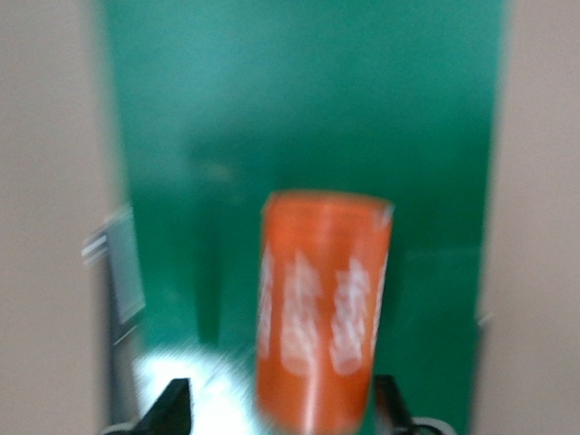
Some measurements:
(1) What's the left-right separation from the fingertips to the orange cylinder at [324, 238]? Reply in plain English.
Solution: Measured sideways from the fingers, the position of the orange cylinder at [324, 238] is 1.5 centimetres to the right.
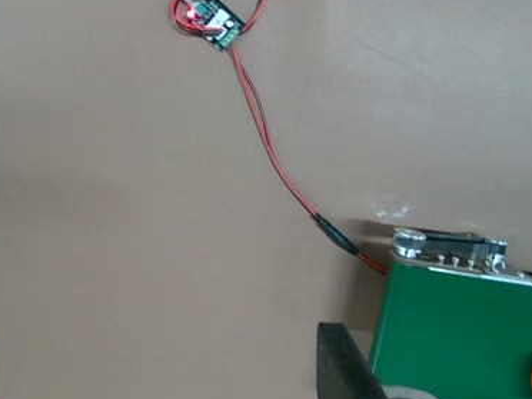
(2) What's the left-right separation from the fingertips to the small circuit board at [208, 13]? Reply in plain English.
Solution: Measured sideways from the fingers, the position of the small circuit board at [208, 13] is 2.5 centimetres to the right.
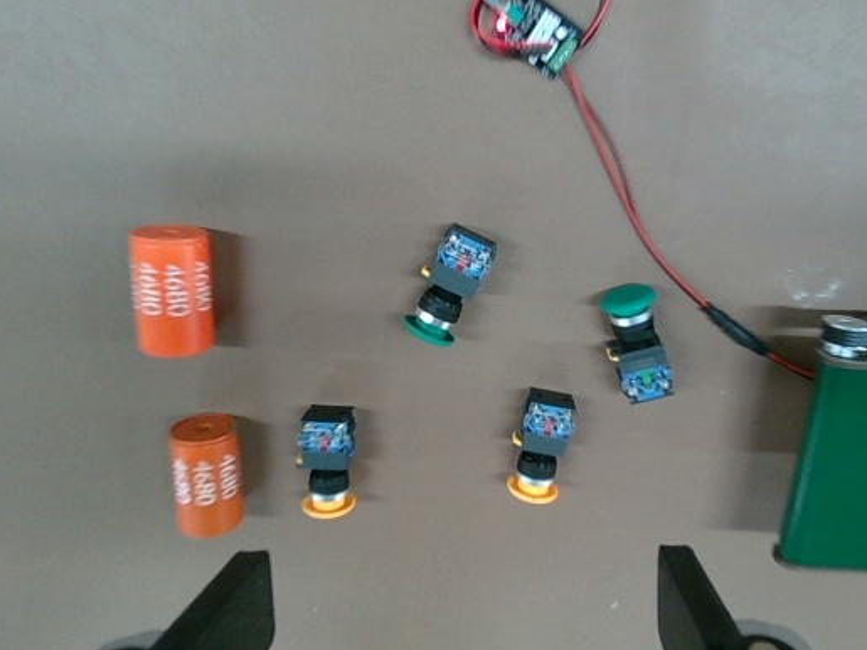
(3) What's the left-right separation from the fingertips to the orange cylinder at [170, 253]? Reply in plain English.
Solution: Measured sideways from the fingers, the position of the orange cylinder at [170, 253] is 20.4 centimetres to the left.
